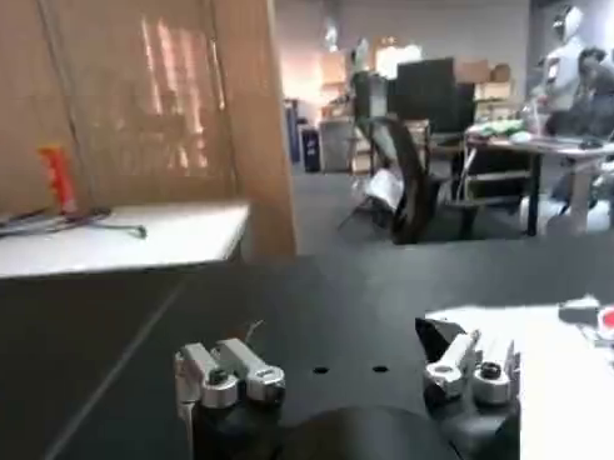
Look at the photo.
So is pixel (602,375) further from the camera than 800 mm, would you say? no
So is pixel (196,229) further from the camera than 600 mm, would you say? yes
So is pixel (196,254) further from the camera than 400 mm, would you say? yes
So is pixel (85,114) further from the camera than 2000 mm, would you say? no
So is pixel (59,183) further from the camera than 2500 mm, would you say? no
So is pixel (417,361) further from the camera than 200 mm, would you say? yes
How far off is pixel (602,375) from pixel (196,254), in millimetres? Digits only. 702
